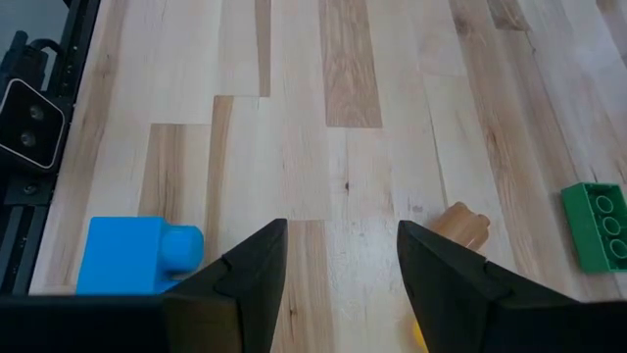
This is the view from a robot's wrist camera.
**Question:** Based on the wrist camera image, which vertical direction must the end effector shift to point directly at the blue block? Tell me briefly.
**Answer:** Direction: down.

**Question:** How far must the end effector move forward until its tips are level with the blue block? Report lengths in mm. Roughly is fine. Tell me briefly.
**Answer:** 53 mm ahead.

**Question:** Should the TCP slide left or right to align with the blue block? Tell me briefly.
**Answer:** Easy: left.

